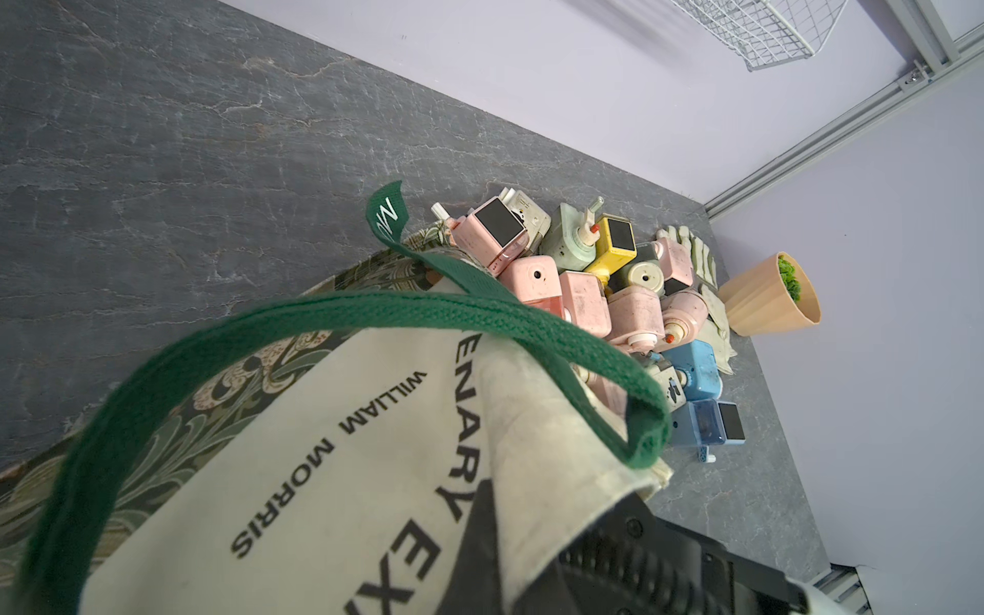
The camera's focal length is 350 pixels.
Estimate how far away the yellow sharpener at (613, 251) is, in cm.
44.4
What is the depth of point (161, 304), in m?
0.27
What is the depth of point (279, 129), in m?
0.37
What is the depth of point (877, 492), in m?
0.57
